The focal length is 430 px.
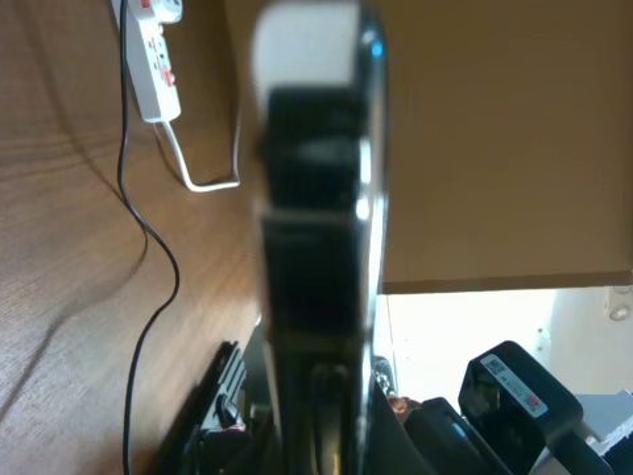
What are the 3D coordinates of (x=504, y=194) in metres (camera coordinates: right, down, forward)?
(0.378, -0.086, 0.840)

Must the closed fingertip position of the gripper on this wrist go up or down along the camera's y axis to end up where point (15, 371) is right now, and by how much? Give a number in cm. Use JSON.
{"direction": "down", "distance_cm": 5.9}

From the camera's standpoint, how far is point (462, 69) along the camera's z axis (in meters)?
0.783

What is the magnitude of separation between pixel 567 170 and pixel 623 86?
0.174m

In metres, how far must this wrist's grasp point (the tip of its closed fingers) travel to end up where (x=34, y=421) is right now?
0.319

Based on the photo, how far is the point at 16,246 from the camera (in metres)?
0.318

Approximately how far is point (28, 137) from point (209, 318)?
348 millimetres

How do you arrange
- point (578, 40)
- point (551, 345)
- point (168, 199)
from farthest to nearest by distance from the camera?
1. point (551, 345)
2. point (578, 40)
3. point (168, 199)

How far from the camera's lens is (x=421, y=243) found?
2.971ft

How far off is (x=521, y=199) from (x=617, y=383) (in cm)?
249.8

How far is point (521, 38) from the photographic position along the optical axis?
2.472 ft

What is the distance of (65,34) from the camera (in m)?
0.389

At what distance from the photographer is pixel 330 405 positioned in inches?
2.75

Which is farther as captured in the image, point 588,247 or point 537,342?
point 537,342

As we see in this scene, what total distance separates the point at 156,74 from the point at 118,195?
0.152m

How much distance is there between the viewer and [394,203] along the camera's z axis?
88.6 cm

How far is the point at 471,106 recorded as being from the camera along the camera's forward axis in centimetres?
80.0

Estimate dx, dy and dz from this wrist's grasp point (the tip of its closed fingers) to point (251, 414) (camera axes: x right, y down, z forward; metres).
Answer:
(-0.101, 0.231, 0.548)

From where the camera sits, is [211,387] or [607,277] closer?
[211,387]

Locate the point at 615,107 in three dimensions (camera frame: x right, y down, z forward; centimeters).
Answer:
(55.7, -24.3, 76.1)

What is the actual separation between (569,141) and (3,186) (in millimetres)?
865

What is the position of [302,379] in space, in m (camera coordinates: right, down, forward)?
(-0.002, 0.022, 0.067)

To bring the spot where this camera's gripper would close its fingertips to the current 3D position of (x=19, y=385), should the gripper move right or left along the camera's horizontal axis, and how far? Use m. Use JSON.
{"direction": "left", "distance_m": 0.211}

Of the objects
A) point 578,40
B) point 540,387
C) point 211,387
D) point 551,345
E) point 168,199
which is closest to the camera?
point 540,387

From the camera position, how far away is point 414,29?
2.549ft

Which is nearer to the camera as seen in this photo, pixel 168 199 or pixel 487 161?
pixel 168 199

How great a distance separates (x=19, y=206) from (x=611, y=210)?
0.938 metres
